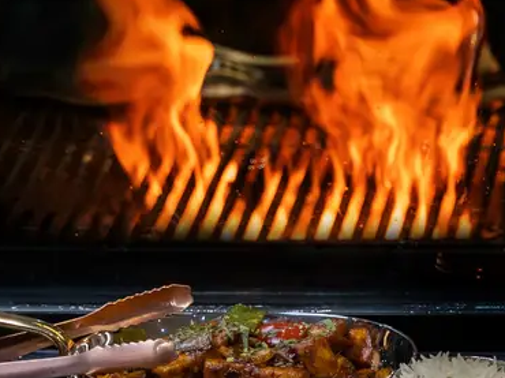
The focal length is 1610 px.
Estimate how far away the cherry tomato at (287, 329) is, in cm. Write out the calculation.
Opposite edges: (260, 333), (307, 326)
Real span ≈ 9.2 cm
Apparent span = √((307 − 260)² + (333 − 326)²) = 48 px
Depth = focal length × real span ÷ apparent span = 1610 × 9.2 ÷ 48 = 308.6 cm
